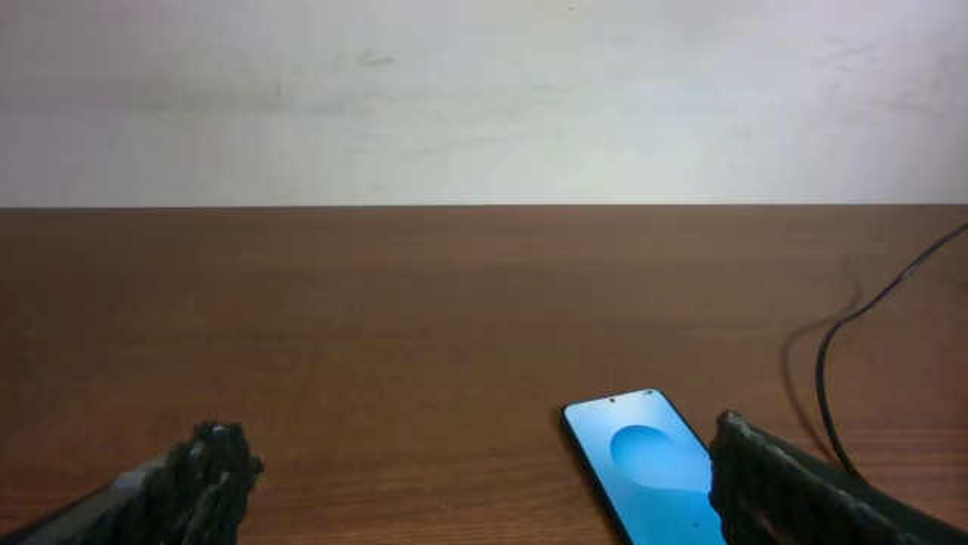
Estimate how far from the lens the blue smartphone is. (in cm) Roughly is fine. 29
